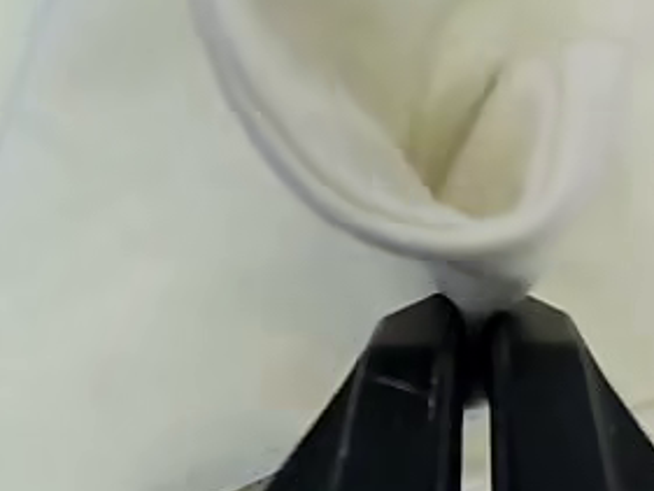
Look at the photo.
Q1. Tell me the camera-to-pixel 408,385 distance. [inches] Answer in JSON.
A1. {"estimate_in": 2.8}

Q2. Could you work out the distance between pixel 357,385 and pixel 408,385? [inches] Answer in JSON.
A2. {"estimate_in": 0.2}

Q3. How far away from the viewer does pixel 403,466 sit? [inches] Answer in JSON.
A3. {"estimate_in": 2.5}

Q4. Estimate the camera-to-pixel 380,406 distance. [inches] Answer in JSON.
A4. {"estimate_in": 2.7}

